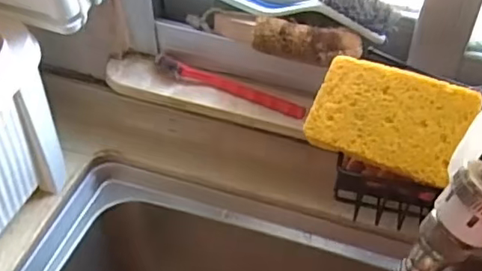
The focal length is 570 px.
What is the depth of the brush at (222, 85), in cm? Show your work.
Edges: (155, 61), (305, 115)
Real size across the line of sight ~ 16.5 cm
Size in pixels = sqrt((305 - 155)**2 + (115 - 61)**2) = 159 px
Depth = focal length * real size / size in pixels = 570 * 16.5 / 159 = 59.2 cm
